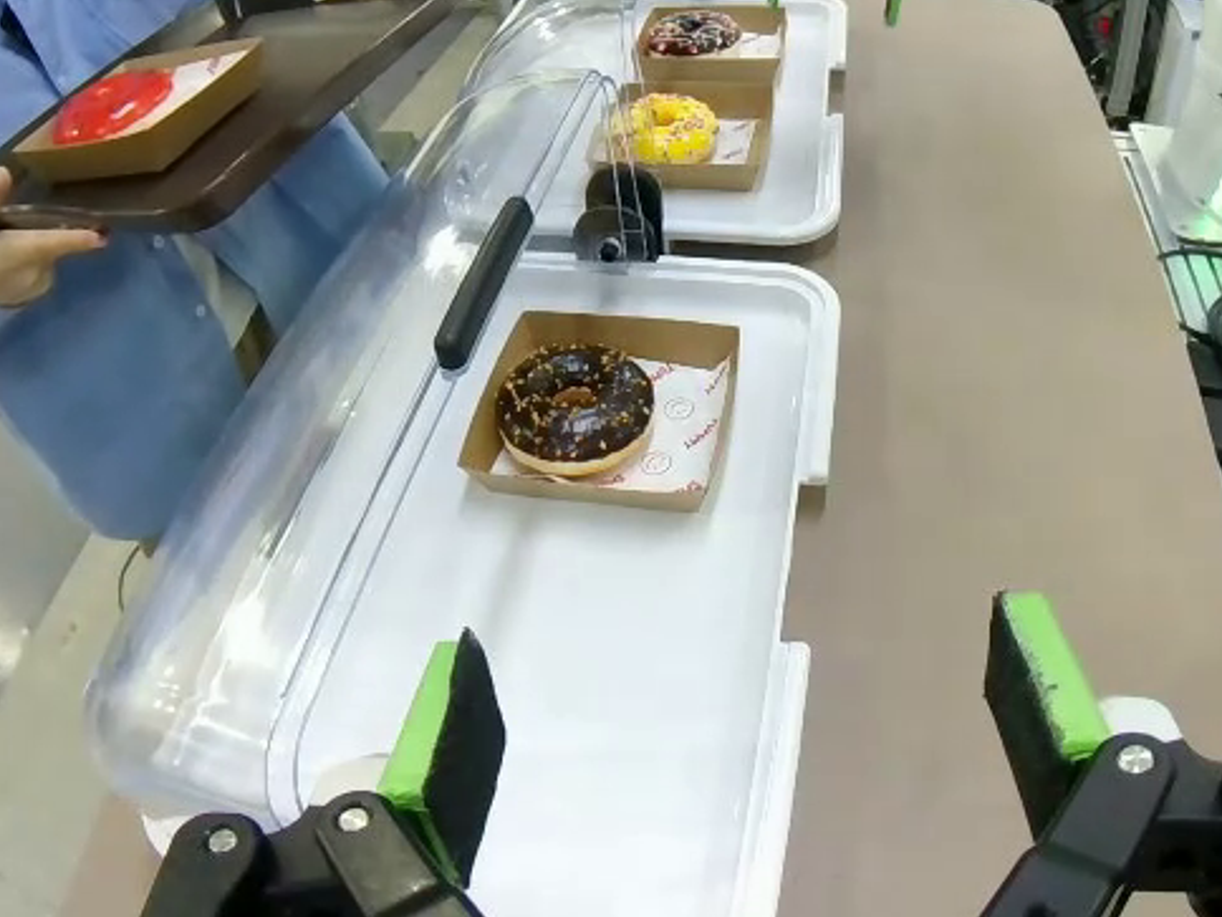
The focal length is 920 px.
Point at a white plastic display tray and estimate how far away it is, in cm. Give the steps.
Pixel: (627, 622)
Edge pixels: (339, 581), (778, 625)
Size in the image = √((778 - 339)² + (625 - 581)²) = 441 px
Actual size ≈ 23.6 cm
Depth = focal length × actual size / size in the image = 920 × 23.6 / 441 = 49.2 cm
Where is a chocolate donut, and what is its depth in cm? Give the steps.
Pixel: (576, 400)
Edge pixels: (496, 410), (652, 410)
Size in the image = 652 - 496 = 156 px
Actual size ≈ 9.6 cm
Depth = focal length × actual size / size in the image = 920 × 9.6 / 156 = 56.6 cm
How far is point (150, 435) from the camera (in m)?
0.599
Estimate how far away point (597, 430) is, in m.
0.526
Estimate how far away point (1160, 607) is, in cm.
46.4
